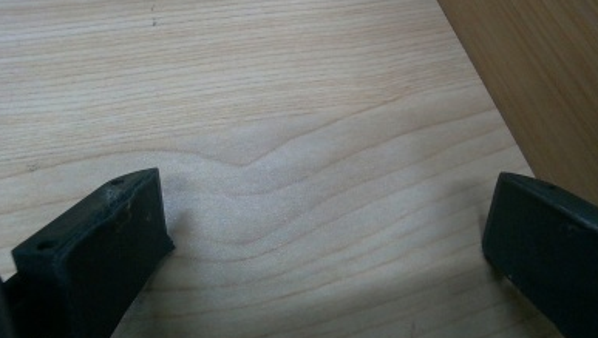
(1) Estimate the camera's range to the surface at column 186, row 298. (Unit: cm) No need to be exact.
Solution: approx. 10 centimetres
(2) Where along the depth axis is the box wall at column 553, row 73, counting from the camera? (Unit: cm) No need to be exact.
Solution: approx. 11 centimetres
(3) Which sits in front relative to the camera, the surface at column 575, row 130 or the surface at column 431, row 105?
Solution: the surface at column 575, row 130
